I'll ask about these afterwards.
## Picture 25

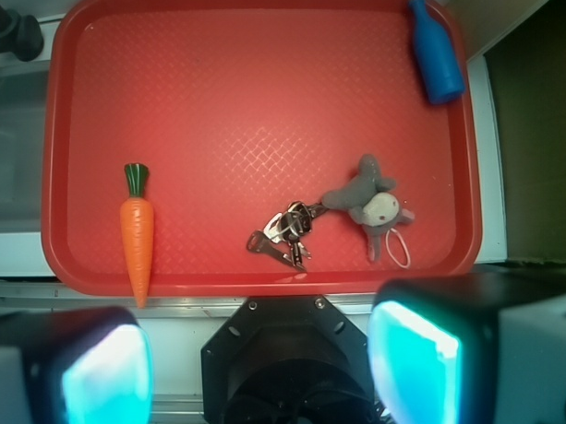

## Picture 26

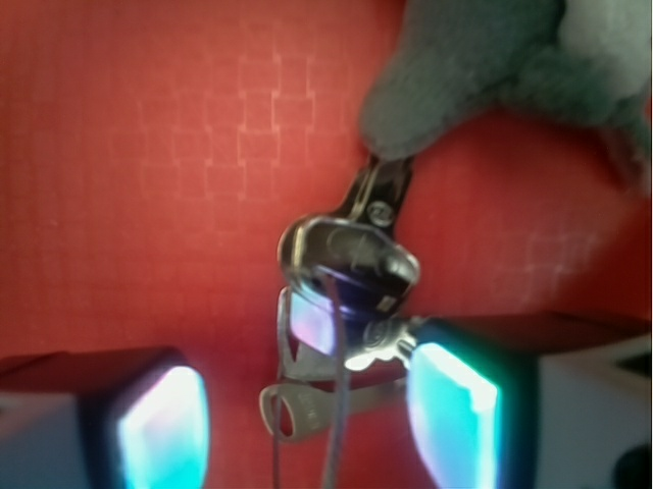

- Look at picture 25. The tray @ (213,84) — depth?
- around 28.6 cm
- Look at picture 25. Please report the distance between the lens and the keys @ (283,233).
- around 27.3 cm
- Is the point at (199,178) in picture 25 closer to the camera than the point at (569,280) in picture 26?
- no
